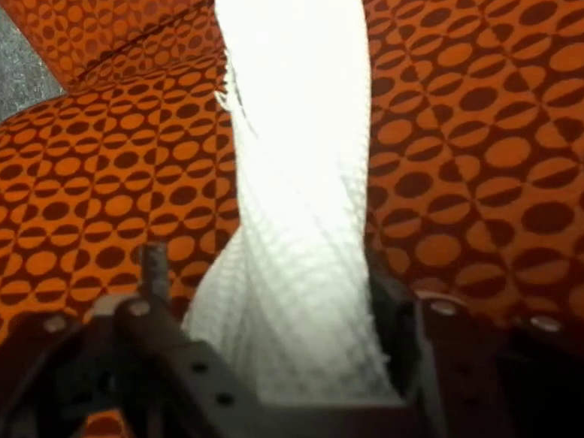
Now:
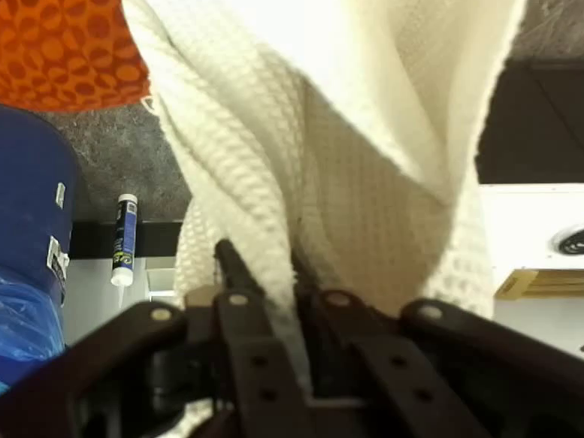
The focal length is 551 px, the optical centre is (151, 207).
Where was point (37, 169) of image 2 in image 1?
hidden
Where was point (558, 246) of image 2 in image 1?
out of view
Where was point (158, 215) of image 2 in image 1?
out of view
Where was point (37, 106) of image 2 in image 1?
out of view
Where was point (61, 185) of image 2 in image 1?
hidden
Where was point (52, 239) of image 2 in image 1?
out of view
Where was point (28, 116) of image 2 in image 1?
hidden
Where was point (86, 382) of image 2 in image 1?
on the gripper
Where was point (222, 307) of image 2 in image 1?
on the gripper
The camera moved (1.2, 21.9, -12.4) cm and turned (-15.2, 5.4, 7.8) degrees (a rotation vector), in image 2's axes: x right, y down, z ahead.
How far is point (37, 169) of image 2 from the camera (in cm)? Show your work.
Match in image 1: hidden, so can't triangulate
Depth ~ 146.3 cm
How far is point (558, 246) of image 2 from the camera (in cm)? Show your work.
Match in image 1: out of view, so can't triangulate
Depth ~ 122.7 cm
